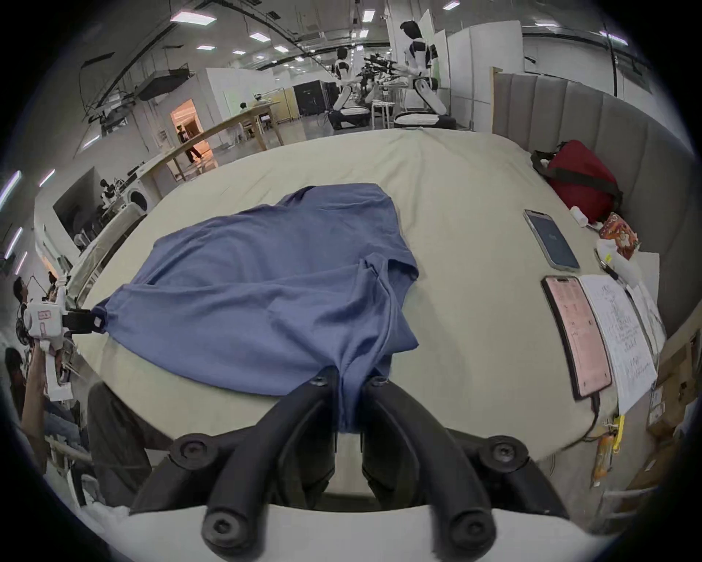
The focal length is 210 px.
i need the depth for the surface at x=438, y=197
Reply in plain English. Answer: It's roughly 33.4 centimeters from the lens.
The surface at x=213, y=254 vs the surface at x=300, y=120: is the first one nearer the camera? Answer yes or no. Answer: yes
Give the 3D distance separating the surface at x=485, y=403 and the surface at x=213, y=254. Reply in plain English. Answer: I get 42.0 centimeters.
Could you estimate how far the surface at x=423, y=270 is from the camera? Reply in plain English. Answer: Its depth is about 23.7 centimeters.
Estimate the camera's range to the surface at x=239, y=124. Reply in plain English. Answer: Close to 469.8 centimeters.
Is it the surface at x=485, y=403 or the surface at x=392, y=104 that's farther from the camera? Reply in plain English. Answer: The surface at x=392, y=104 is further.
